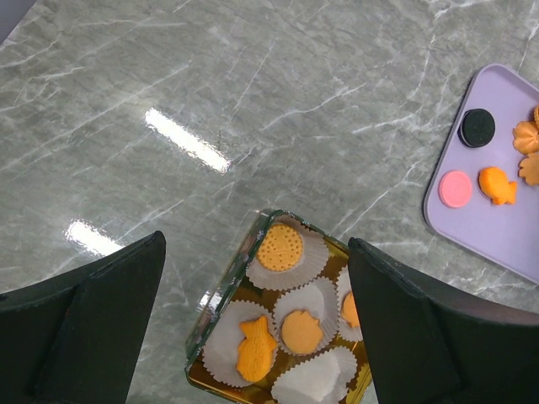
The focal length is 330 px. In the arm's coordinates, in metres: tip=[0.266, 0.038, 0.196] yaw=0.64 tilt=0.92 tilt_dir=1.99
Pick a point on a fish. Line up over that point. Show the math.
Fish: pixel (254, 348)
Where the gripper would land: (212, 222)
Gap right in the image ≈ 0.041 m
Gap up in the image ≈ -0.121 m
Image right, in the arm's axes = (cos(yaw), sin(yaw)) = (cos(0.64), sin(0.64)) = (0.802, 0.597)
Image up, in the arm's axes = (-sin(yaw), cos(yaw)) = (-0.597, 0.802)
Move = gap right · image right + gap up · image up = 0.041 · (0.802, 0.597) + (-0.121) · (-0.597, 0.802) = (0.105, -0.073) m
New position = tip + move = (0.266, 0.038) + (0.105, -0.073) = (0.371, -0.035) m
Distance to move = √(0.105² + (-0.073)²) = 0.128 m
Lined up before the move (within 0.02 m)? 0.128 ≥ 0.02, so no
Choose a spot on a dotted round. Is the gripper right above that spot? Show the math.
Dotted round: pixel (279, 246)
Where the gripper would land: (212, 222)
Gap right in the image ≈ 0.065 m
Gap up in the image ≈ -0.023 m
Image right, in the arm's axes = (cos(yaw), sin(yaw)) = (cos(0.64), sin(0.64)) = (0.802, 0.597)
Image up, in the arm's axes = (-sin(yaw), cos(yaw)) = (-0.597, 0.802)
Move = gap right · image right + gap up · image up = 0.065 · (0.802, 0.597) + (-0.023) · (-0.597, 0.802) = (0.066, 0.020) m
New position = tip + move = (0.266, 0.038) + (0.066, 0.020) = (0.332, 0.058) m
Distance to move = √(0.066² + 0.020²) = 0.069 m
Lined up (within 0.02 m)? 0.069 ≥ 0.02, so no
